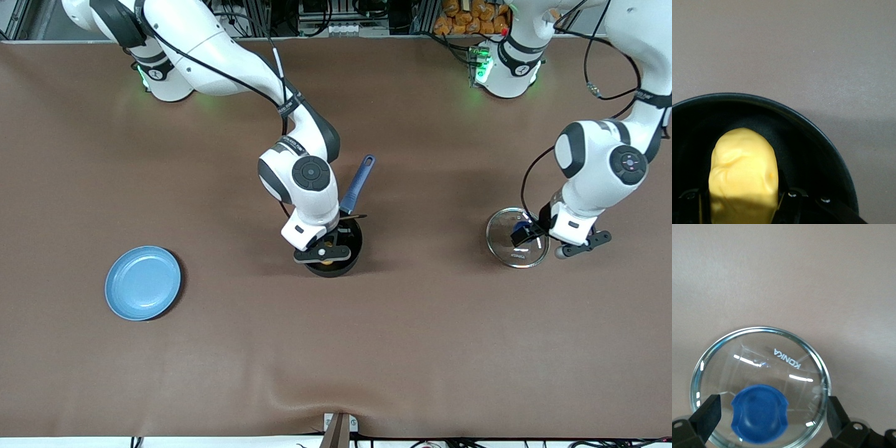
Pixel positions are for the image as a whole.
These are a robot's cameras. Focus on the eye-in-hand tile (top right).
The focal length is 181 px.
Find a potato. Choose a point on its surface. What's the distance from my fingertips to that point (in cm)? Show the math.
Where the fingertips would meet: pixel (747, 178), depth ≈ 16.4 cm
Potato: pixel (743, 173), depth ≈ 11.4 cm
Forward = object depth − fingertip depth = 11.4 − 16.4 = -5.0 cm
Right of the fingertips ≈ 0.1 cm
Down from the fingertips ≈ -2.1 cm
Distance = √(forward² + right² + down²) = √((-5.0)² + 0.1² + (-2.1)²) = 5.4 cm
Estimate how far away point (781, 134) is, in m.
0.192
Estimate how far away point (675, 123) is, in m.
0.154
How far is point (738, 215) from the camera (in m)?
0.109
